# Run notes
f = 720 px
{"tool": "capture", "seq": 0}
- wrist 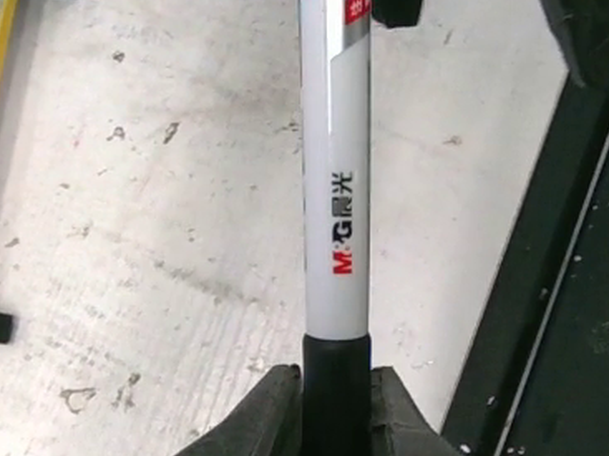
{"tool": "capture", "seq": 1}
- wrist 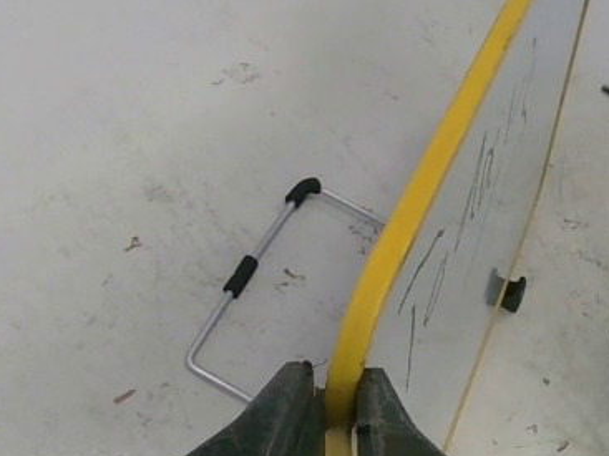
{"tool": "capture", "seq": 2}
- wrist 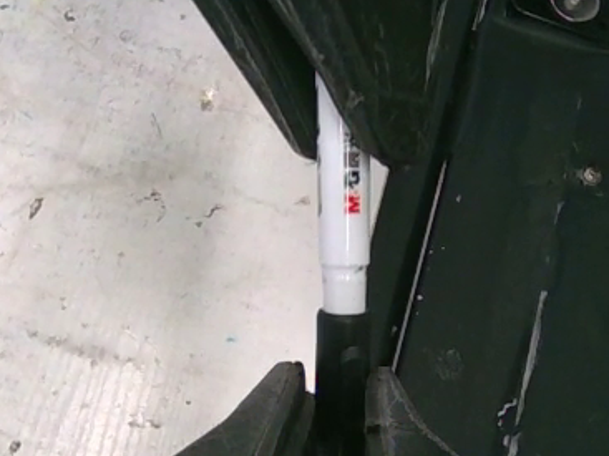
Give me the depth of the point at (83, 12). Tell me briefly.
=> Roughly 38.3 cm.
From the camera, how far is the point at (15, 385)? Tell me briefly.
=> Its depth is about 32.0 cm.
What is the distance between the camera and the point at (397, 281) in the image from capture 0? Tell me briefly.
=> Around 30.6 cm.
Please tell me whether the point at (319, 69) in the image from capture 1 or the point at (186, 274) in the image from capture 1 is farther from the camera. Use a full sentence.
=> The point at (319, 69) in the image from capture 1 is the farther one.
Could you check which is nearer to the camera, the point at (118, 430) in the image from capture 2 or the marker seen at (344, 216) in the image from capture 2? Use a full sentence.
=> That's the marker seen at (344, 216) in the image from capture 2.
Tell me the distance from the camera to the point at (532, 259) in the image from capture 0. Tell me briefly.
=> Its depth is about 30.6 cm.
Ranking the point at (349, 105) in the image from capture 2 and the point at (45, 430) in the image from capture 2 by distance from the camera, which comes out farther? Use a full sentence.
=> The farther one is the point at (45, 430) in the image from capture 2.
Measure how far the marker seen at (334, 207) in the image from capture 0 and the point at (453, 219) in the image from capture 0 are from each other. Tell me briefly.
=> Estimated: 21.5 cm.
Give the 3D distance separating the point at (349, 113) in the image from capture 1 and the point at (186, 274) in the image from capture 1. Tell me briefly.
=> Roughly 18.5 cm.
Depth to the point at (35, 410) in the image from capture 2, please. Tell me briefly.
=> The depth is 31.7 cm.
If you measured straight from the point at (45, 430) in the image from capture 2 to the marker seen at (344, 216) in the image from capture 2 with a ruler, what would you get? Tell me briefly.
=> It comes to 23.4 cm.
